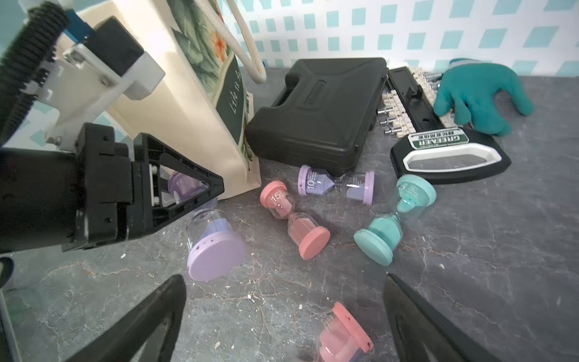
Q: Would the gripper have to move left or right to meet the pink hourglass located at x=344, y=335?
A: right
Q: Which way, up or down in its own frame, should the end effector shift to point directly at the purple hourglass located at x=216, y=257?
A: down
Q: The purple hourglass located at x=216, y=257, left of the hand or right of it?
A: left
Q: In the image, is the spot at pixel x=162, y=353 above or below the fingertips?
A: below
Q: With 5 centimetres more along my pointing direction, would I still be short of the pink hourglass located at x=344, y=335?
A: no
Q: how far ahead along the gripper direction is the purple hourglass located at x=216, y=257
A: 4.7 centimetres
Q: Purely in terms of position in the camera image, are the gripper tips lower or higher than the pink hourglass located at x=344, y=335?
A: higher
